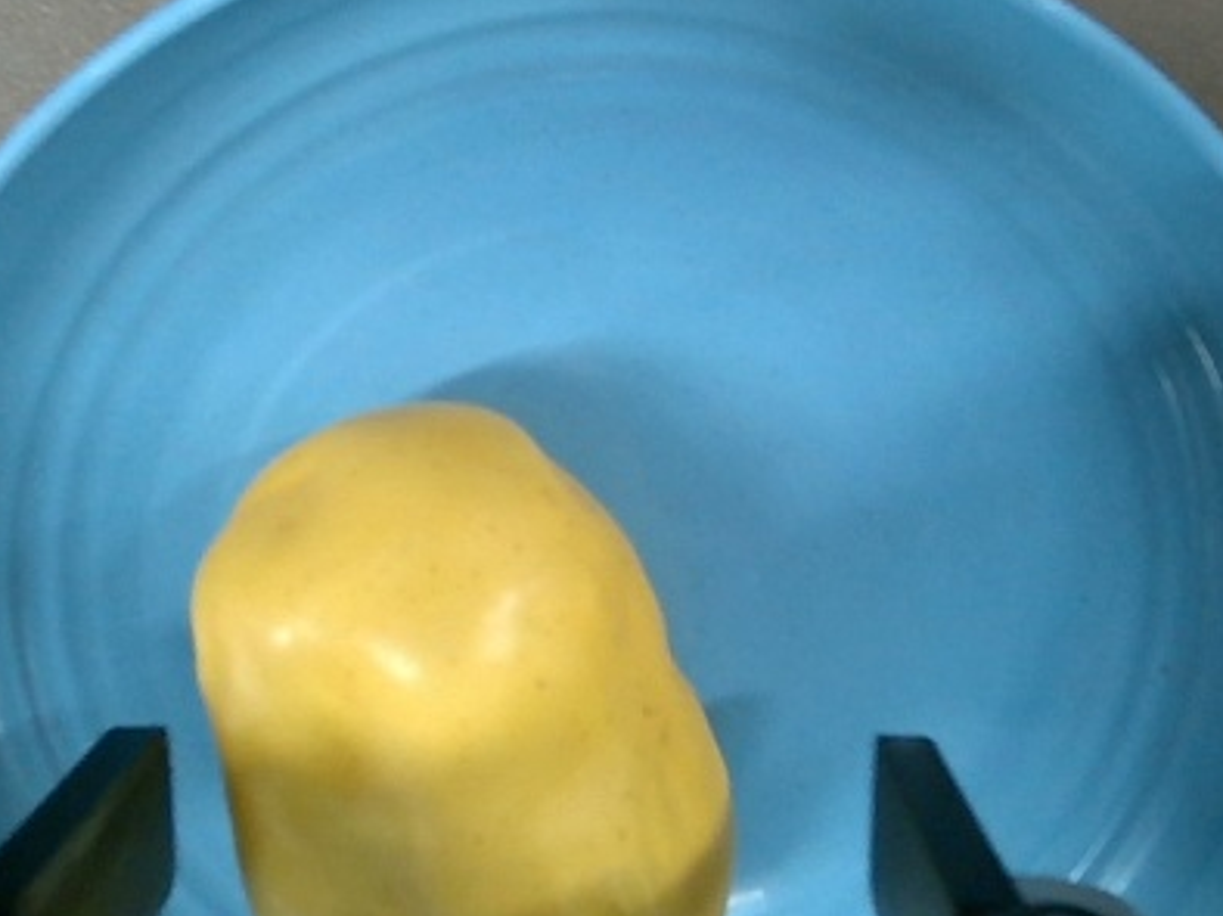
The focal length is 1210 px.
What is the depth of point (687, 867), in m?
0.135
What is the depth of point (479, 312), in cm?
16.1
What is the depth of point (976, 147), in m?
0.150
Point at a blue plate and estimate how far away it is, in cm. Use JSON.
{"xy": [979, 290], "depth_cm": 15.9}
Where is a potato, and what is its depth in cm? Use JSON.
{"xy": [467, 740], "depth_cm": 12.5}
